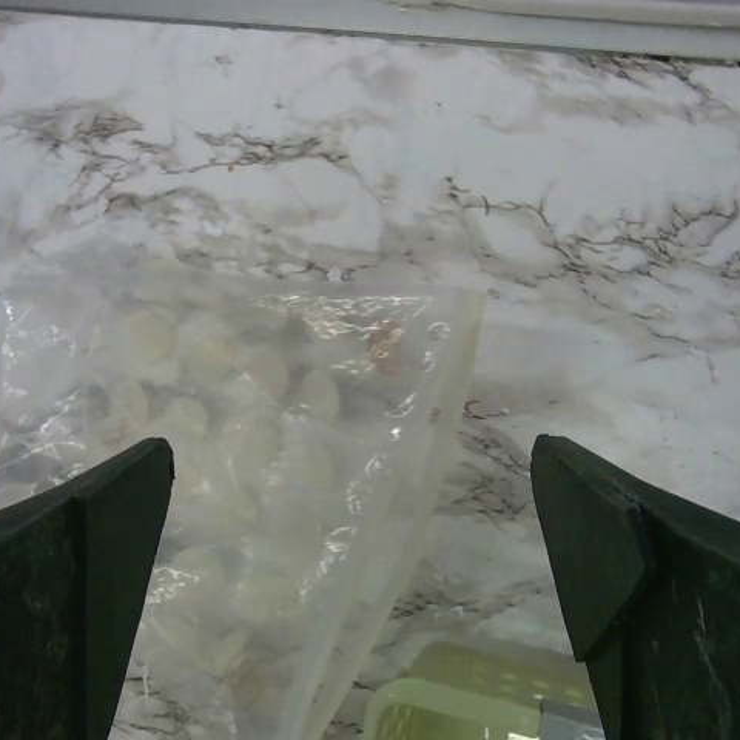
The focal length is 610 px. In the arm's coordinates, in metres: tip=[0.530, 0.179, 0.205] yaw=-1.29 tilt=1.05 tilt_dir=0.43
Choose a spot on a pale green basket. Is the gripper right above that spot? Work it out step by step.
Pale green basket: pixel (460, 692)
Where the gripper would land: (448, 456)
Gap right in the image ~ 0.012 m
Gap up in the image ~ -0.091 m
Image right, in the arm's axes = (cos(yaw), sin(yaw)) = (cos(-1.29), sin(-1.29)) = (0.277, -0.961)
Image up, in the arm's axes = (-sin(yaw), cos(yaw)) = (0.961, 0.277)
Move = gap right * image right + gap up * image up = 0.012 * (0.277, -0.961) + (-0.091) * (0.961, 0.277) = (-0.084, -0.037) m
Target = tip + move = (0.530, 0.179) + (-0.084, -0.037) = (0.446, 0.142) m
Distance to move = sqrt((-0.084)**2 + (-0.037)**2) = 0.092 m
Lined up (within 0.02 m)? 0.092 >= 0.02, so no
